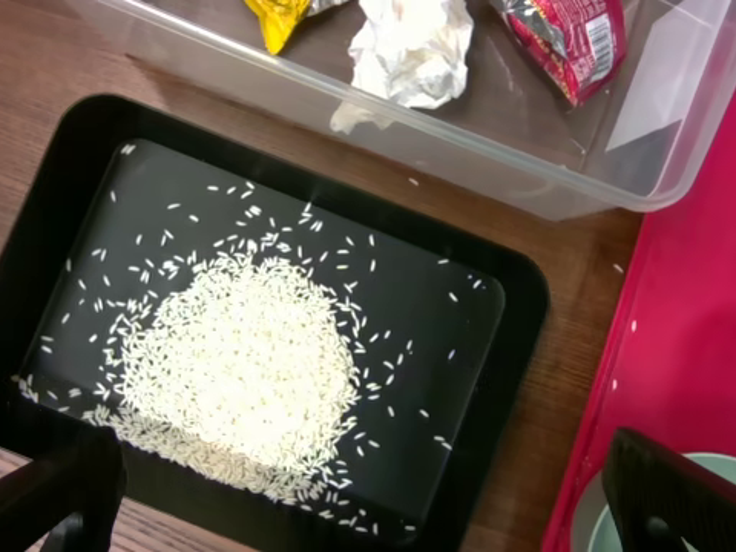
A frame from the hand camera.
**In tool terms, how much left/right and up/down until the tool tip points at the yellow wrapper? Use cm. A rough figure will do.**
5 left and 8 up

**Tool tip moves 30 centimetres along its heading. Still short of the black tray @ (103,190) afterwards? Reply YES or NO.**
NO

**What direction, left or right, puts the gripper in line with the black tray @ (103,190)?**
left

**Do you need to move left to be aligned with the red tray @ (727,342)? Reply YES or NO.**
NO

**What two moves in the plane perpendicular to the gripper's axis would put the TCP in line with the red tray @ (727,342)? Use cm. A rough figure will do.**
21 right and 9 down

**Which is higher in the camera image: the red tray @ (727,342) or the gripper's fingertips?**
the red tray @ (727,342)

